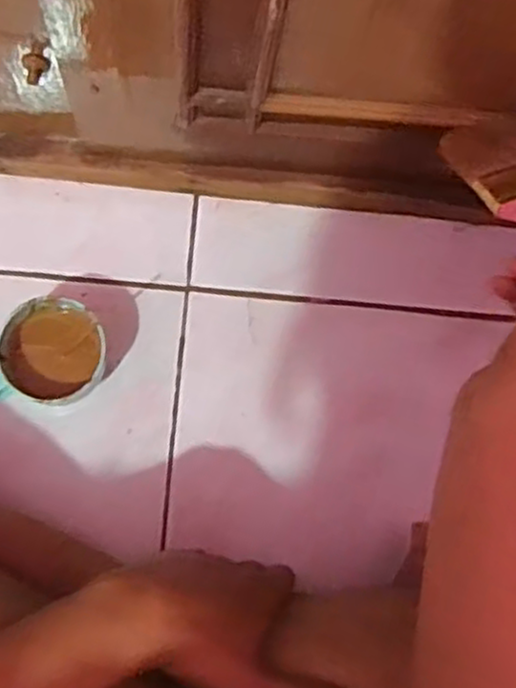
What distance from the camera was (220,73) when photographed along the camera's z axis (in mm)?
467

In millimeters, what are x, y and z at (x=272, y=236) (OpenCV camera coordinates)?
(11, -93, 635)

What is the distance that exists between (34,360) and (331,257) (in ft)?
0.856

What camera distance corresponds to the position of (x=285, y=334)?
23.79 inches

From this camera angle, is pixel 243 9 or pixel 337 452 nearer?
pixel 243 9

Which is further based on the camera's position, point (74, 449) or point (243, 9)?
point (74, 449)

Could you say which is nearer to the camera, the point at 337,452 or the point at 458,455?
the point at 458,455

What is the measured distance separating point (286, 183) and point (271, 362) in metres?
0.149

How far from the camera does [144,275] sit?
628mm

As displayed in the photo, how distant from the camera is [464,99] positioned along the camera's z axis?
484 mm

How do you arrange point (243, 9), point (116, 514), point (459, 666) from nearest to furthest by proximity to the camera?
point (459, 666) < point (243, 9) < point (116, 514)

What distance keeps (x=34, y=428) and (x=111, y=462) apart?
2.62 inches

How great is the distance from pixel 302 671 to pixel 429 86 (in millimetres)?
369

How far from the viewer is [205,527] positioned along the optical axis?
0.574m

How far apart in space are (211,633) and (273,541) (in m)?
0.152

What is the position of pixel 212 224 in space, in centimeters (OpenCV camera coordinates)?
(-4.0, -10.3, 62.8)

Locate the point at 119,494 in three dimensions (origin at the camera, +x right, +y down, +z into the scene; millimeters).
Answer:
(-110, 118, 571)

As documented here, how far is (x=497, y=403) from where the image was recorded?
1.265ft

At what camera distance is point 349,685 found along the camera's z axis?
1.481 feet

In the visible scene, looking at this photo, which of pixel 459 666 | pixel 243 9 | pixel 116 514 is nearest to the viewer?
pixel 459 666

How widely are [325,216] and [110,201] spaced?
0.187m

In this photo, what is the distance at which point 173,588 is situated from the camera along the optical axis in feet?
1.418

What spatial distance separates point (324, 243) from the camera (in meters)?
0.634
